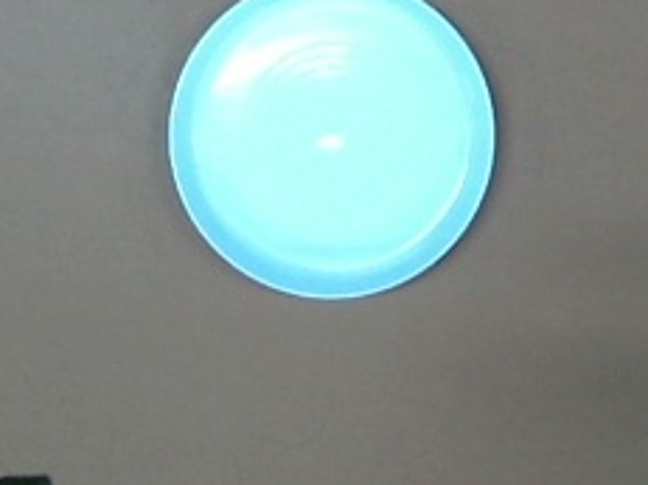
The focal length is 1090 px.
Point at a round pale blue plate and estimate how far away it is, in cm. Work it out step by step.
Position in the image: (332, 133)
Edges: (169, 137), (495, 137)
Span in the image = 495 - 169 = 326 px
Real span ~ 18.6 cm
Distance = focal length * real span / span in the image = 1090 * 18.6 / 326 = 62.2 cm
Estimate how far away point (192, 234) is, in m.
0.64
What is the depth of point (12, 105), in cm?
63.6
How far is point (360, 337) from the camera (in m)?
0.64
